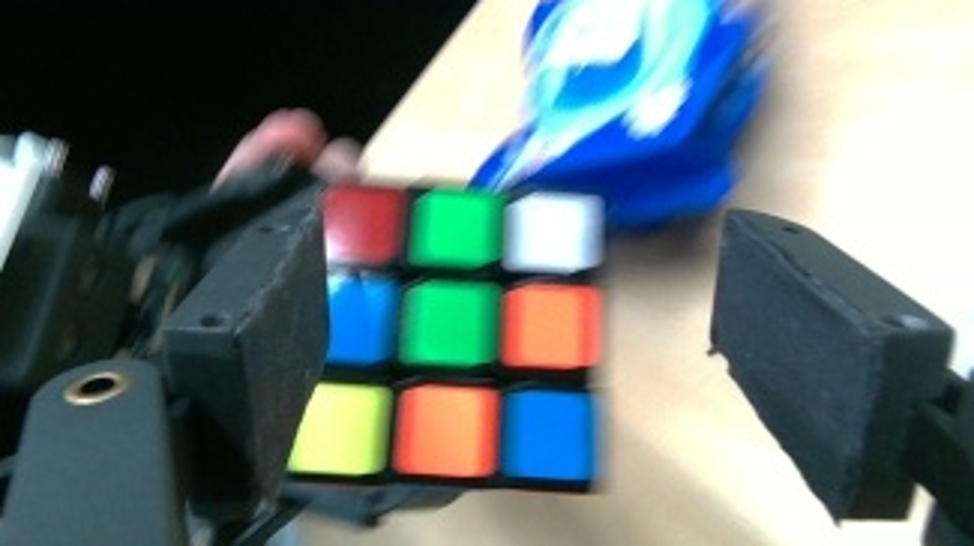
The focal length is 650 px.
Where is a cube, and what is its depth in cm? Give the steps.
Location: (457, 328)
Edge pixels: (403, 321), (499, 327)
Size in the image = sqrt((499 - 403)^2 + (327 - 321)^2) = 96 px
True size ≈ 2.3 cm
Depth = focal length * true size / size in the image = 650 * 2.3 / 96 = 15.6 cm
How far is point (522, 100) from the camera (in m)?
0.419
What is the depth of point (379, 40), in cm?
114.6
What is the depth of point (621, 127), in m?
0.239
